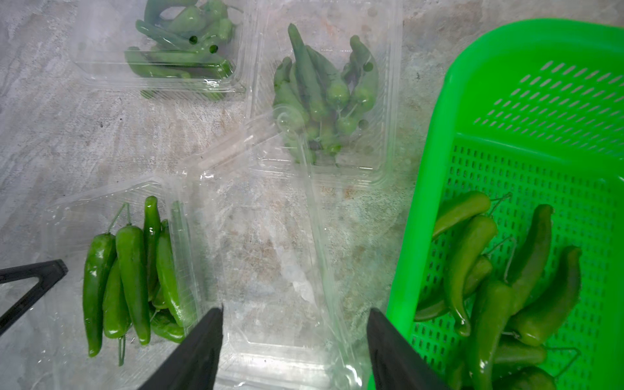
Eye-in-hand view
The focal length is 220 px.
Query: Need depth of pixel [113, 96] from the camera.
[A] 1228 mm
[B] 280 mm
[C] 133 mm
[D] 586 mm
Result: B
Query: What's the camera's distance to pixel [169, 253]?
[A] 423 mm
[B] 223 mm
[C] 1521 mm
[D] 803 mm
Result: B
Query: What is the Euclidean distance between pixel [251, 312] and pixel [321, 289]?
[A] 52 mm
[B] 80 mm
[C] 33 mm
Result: B
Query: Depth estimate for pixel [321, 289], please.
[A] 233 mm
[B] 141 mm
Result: A
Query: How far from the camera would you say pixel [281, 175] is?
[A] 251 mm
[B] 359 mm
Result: A
